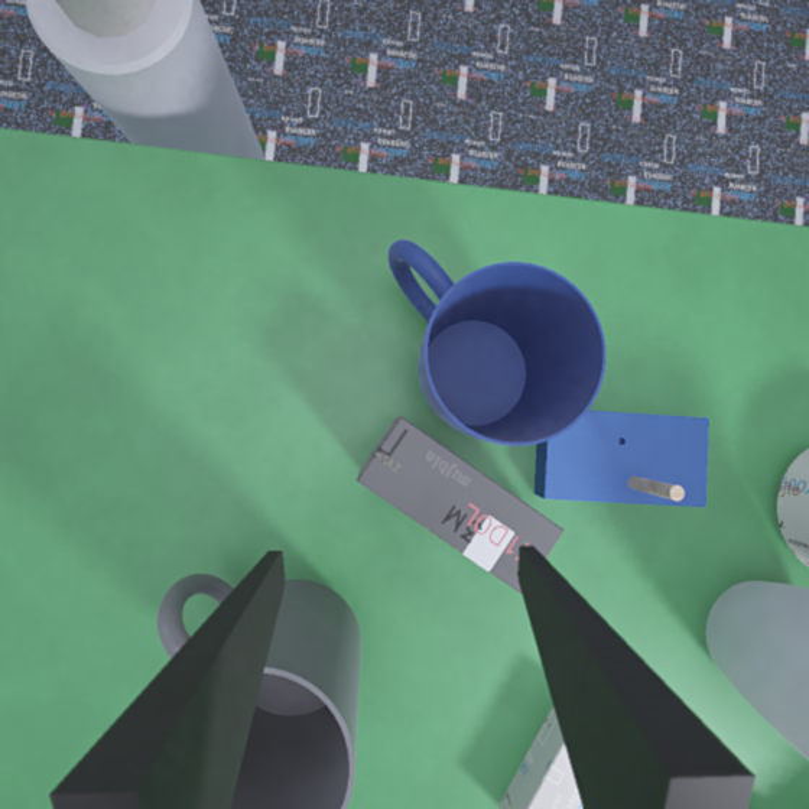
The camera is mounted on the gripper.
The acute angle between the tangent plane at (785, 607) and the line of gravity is 6 deg.
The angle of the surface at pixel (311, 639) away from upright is 0 deg.
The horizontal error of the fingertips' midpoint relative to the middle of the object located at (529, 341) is 8.7 cm.
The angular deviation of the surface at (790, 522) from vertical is 0 deg.
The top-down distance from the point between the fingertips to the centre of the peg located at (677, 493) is 14.1 cm.
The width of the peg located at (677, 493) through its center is 0.7 cm.
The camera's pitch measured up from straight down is 4 deg.
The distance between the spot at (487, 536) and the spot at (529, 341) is 11.3 cm.
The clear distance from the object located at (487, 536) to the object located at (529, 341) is 1.0 cm.
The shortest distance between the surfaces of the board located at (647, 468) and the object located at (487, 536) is 0.9 cm.
